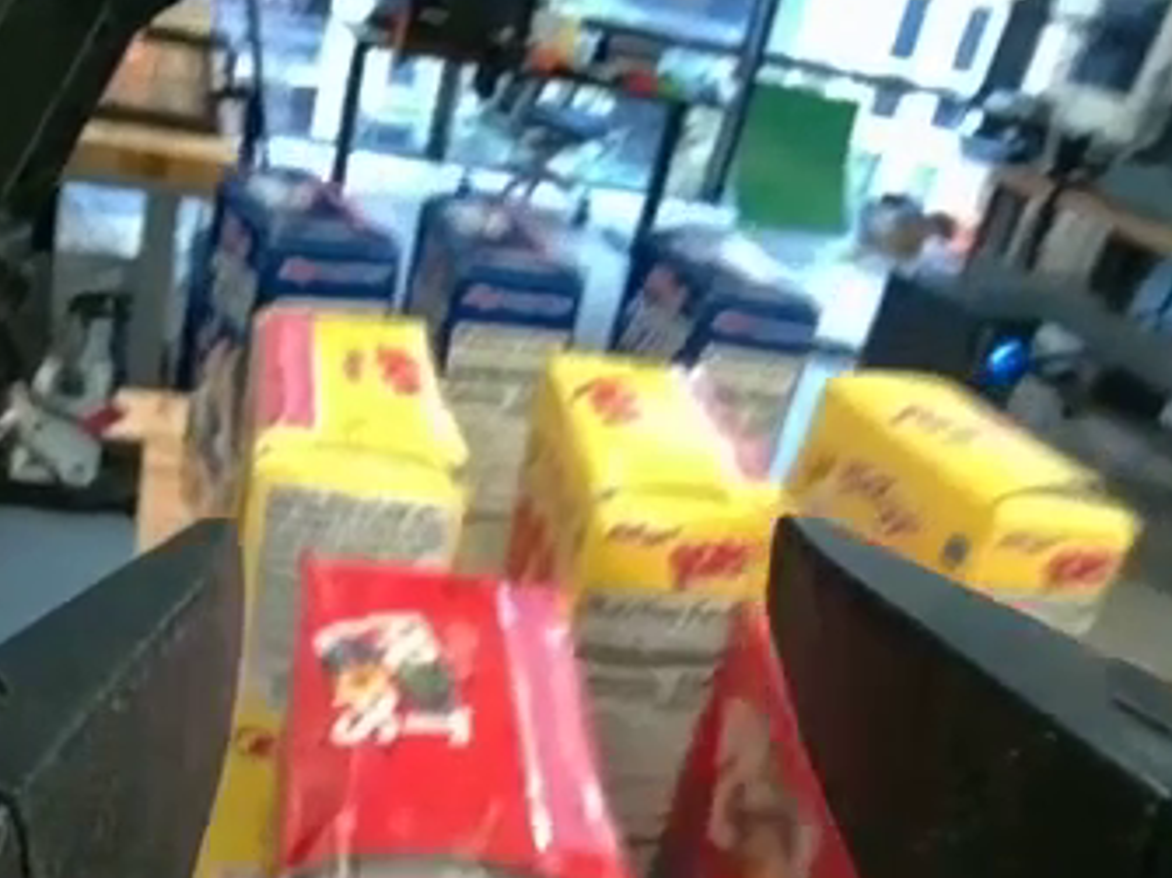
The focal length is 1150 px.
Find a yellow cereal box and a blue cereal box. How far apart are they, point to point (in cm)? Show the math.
Yellow cereal box: at (351, 494), depth ≈ 21.0 cm
Blue cereal box: at (718, 309), depth ≈ 37.9 cm
Difference in the image plane ≈ 11.9 cm
Depth difference = 37.9 - 21.0 = 16.9 cm
Straight-line distance = √(difference in the image plane² + depth difference²) = √(11.9² + 16.9²) = 20.7 cm
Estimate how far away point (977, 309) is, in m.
3.36
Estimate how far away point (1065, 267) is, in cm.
370.8
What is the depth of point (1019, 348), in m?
3.38
